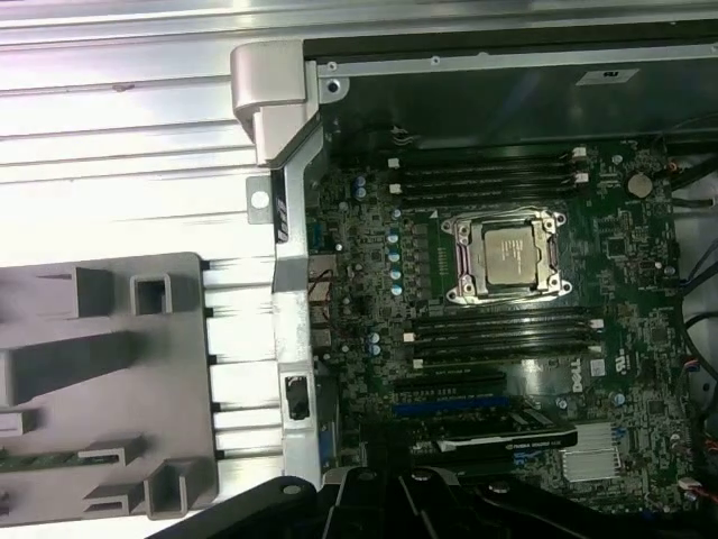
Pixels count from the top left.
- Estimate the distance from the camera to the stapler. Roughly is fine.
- No stapler in this image.
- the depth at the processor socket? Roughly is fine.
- 0.35 m.
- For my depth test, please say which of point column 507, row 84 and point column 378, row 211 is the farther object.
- Point column 378, row 211.
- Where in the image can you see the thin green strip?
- column 51, row 458
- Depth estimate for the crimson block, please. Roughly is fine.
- Not in view.
